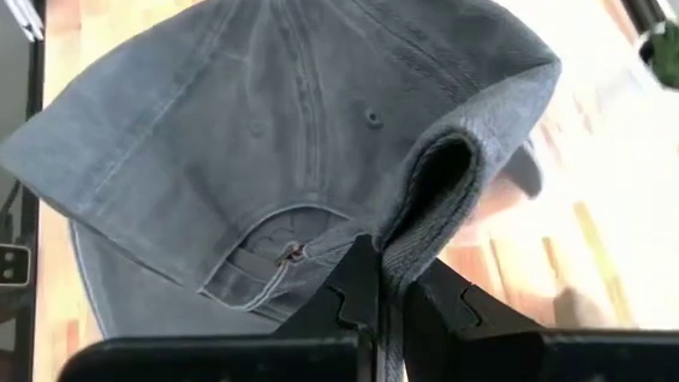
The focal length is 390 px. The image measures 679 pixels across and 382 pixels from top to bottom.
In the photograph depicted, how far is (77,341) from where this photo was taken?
0.42 meters

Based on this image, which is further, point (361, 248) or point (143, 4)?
point (143, 4)

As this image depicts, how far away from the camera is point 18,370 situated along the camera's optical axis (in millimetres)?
423

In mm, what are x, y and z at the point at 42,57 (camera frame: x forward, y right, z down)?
(554, -421, -190)

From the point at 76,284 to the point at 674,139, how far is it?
667 mm

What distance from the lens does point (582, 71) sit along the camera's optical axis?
0.42 m

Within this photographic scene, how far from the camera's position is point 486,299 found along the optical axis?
0.224 feet

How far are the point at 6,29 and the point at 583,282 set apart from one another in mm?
820

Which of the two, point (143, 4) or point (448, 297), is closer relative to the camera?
point (448, 297)

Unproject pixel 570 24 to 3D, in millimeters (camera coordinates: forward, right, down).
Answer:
(439, 270, -195)

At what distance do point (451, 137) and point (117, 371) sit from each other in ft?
0.23

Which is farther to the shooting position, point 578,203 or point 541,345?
point 578,203

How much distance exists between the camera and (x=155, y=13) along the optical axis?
21.39 inches

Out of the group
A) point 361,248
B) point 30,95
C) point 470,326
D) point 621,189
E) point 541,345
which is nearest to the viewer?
point 541,345

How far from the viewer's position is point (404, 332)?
0.09 m

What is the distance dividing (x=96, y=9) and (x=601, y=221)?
70.8 cm

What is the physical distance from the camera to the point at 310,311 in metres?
0.06

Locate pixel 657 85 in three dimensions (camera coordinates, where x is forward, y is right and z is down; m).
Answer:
(0.336, 0.287, -0.095)

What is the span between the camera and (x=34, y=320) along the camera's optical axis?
1.429 feet

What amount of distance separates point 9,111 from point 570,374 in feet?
2.27

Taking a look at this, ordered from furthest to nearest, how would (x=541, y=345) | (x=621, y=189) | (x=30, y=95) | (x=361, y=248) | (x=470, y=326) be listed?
(x=30, y=95), (x=621, y=189), (x=361, y=248), (x=470, y=326), (x=541, y=345)

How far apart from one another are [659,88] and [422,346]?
39.8 centimetres

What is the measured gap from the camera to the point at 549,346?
35 millimetres
